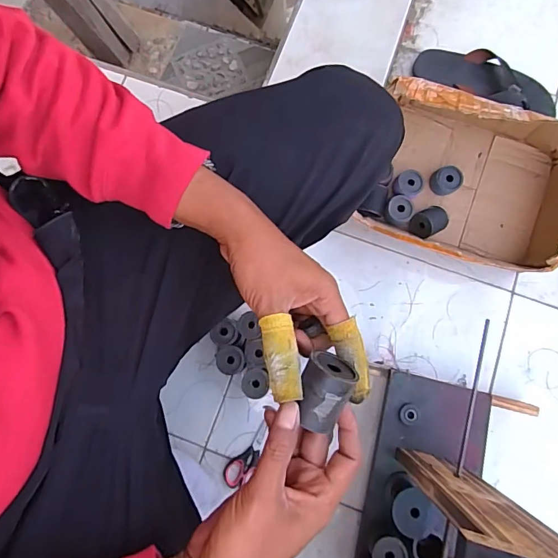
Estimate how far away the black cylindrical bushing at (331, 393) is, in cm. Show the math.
Opposite edges: (337, 356), (308, 431)
Actual span: about 6.6 cm
Span in pixels = sqrt((337 - 308)^2 + (431 - 356)^2) = 80 px
Focal length: about 440 px
Depth = focal length * actual span / span in pixels = 440 * 6.6 / 80 = 36.3 cm
